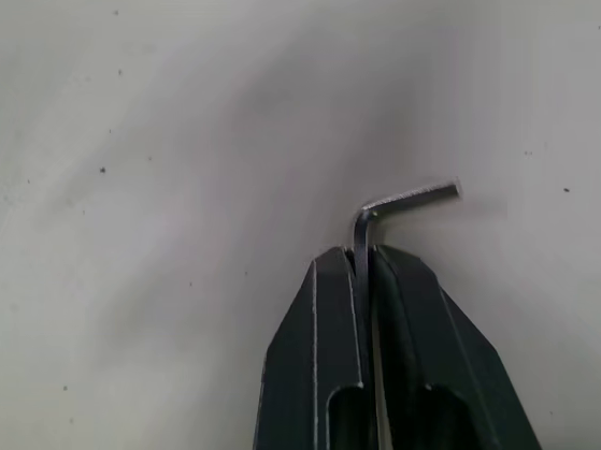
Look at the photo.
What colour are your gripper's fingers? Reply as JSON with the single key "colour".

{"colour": "black"}

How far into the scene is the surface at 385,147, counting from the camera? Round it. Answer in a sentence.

The surface at 385,147 appears at a camera distance of 4 inches.

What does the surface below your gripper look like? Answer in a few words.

Pale, plain, with small dark specks

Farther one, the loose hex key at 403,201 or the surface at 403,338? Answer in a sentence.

From the camera's viewpoint, the farther of the loose hex key at 403,201 and the surface at 403,338 is the loose hex key at 403,201.

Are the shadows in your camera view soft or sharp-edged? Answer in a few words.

Soft and diffuse

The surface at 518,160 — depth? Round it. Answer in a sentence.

The z-distance from the camera to the surface at 518,160 is 4 inches.

